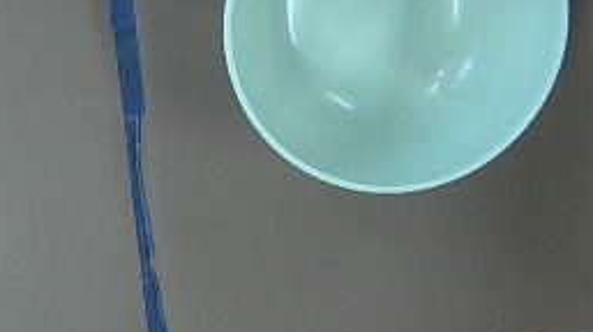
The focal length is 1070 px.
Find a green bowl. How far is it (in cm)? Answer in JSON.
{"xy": [393, 24], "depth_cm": 46.8}
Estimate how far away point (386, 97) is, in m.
0.47
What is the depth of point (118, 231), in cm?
48.8
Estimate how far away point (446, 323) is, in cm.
50.5
